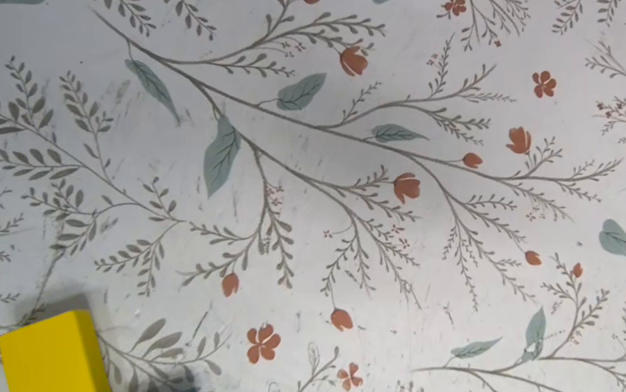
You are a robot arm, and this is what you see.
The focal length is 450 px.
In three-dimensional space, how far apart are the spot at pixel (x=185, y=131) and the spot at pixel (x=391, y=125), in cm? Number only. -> 10.8
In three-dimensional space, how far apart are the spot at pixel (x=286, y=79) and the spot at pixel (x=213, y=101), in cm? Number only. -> 4.0
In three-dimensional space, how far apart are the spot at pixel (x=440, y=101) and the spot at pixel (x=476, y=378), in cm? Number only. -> 14.4
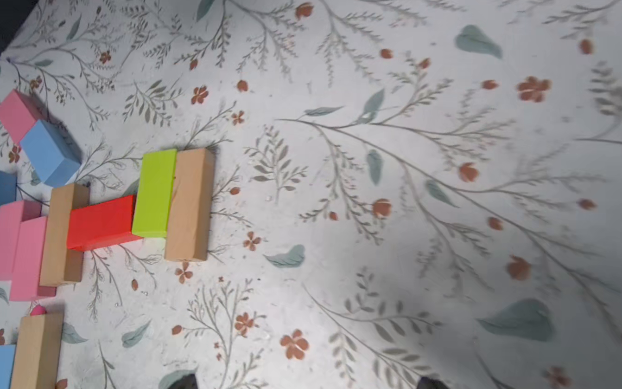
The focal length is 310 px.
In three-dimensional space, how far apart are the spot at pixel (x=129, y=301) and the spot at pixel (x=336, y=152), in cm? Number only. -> 17.9
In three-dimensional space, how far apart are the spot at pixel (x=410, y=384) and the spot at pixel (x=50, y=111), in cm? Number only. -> 38.1
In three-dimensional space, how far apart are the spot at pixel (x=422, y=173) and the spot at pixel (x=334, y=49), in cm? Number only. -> 11.1
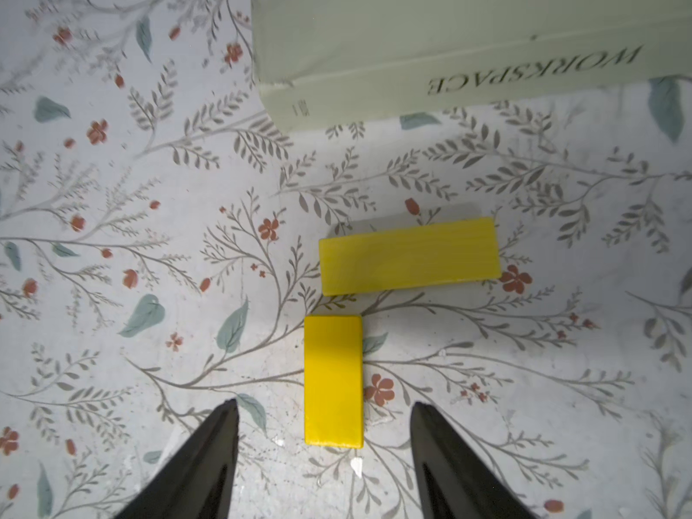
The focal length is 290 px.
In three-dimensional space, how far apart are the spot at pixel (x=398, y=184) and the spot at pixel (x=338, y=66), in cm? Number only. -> 6.5
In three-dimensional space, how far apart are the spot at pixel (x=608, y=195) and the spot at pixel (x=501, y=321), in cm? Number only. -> 8.2
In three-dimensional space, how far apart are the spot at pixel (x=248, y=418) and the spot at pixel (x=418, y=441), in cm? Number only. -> 11.4
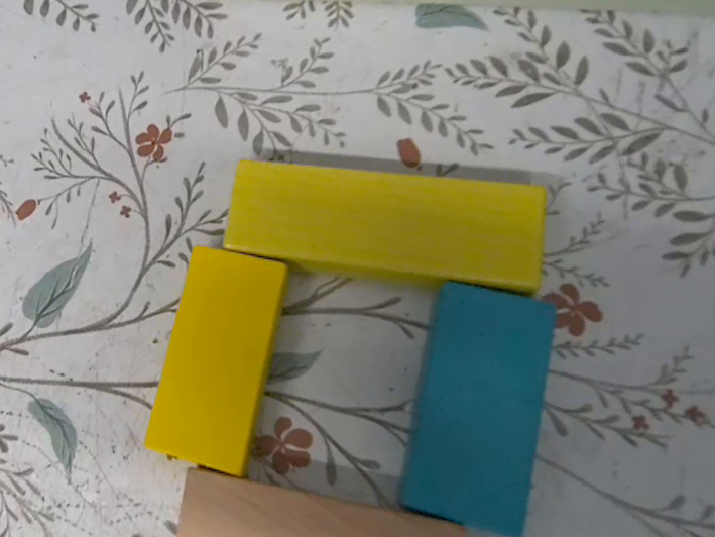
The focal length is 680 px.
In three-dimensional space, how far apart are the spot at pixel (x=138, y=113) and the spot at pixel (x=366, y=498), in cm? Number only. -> 14.2
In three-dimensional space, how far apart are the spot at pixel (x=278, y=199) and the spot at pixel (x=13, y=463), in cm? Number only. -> 11.7
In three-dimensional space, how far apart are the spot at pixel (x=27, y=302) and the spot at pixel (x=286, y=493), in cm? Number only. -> 10.5
